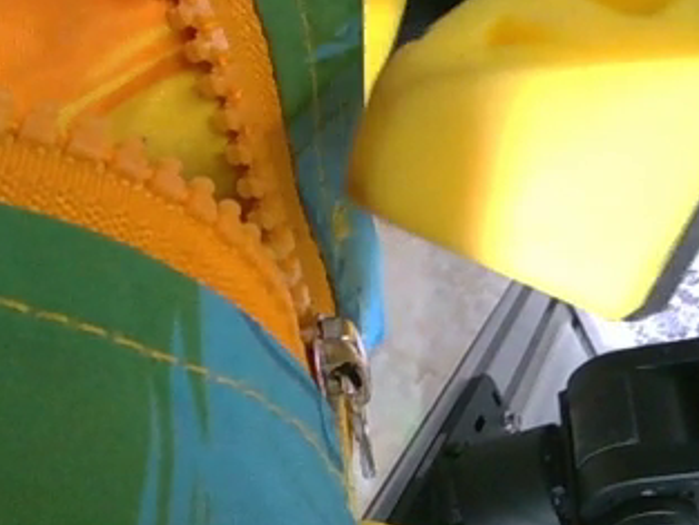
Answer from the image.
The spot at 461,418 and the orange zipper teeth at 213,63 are 44.2 cm apart.
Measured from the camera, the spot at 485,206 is 8.4 cm away.
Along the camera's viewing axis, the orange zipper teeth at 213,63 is 7.7 cm out.
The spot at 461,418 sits 50.0 cm from the camera.
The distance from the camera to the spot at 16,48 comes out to 7.0 cm.
